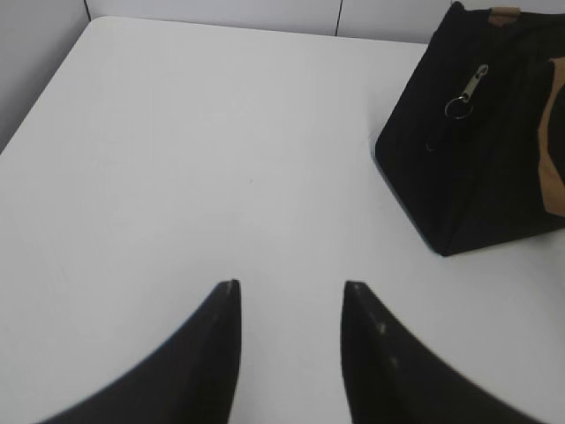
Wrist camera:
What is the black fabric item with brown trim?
It looks like a bag.
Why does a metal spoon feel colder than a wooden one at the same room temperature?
Metal conducts heat away from your hand faster than wood does.
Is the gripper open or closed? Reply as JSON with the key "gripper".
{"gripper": "open"}
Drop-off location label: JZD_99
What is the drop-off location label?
It is JZD_99.
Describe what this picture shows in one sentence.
A black bag with brown trim sits near the upper right of a plain white surface, with two dark gripper fingers at the bottom of the view.
What's the range from the camera to the zipper at 470,88 in cm?
about 37.3 cm
How far into the scene is the bag at 481,150, counting from the camera in cm?
about 36.8 cm
